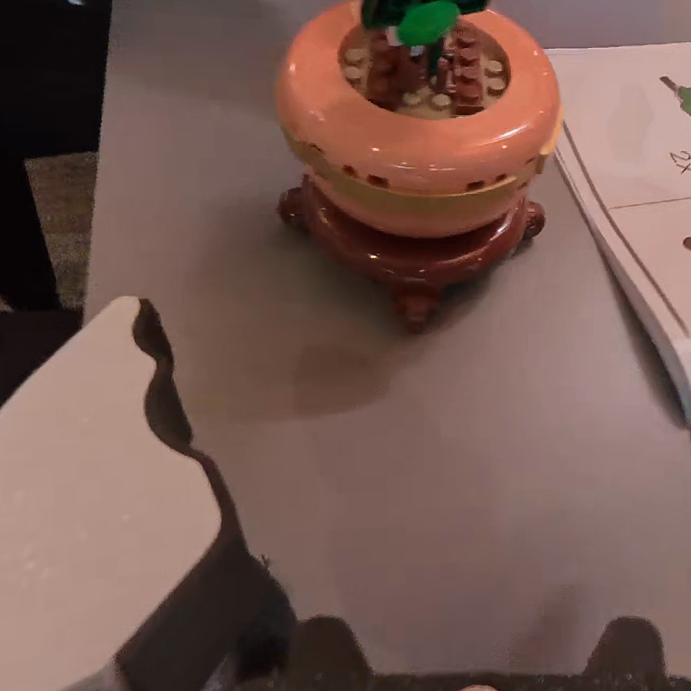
how much further back is the spot at (669, 358) compared to the spot at (91, 567)
(in cm) No need to be exact. Format: JSON -> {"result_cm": 11}
Estimate the camera's range to the spot at (40, 63). (in cm) No need to be exact. Format: JSON -> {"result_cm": 34}
Which is farther out, the spot at (120, 139) or the spot at (292, 510)? Format: JSON -> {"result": "spot at (120, 139)"}
Camera distance of the spot at (546, 436)? (in cm) No need to be exact. Format: JSON -> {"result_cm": 18}
distance from camera to the spot at (672, 318)? (in cm) No need to be exact. Format: JSON -> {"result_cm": 19}
